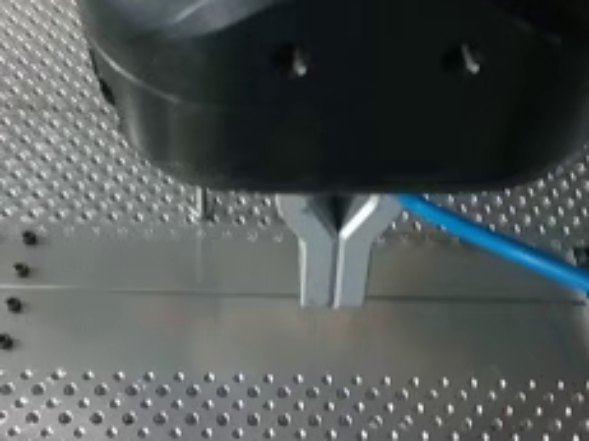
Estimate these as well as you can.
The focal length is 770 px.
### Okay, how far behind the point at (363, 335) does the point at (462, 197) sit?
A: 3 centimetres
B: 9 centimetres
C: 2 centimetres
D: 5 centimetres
B

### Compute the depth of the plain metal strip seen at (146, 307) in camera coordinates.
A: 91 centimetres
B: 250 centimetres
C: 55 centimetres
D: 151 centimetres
C

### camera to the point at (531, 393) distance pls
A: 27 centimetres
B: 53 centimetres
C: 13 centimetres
B

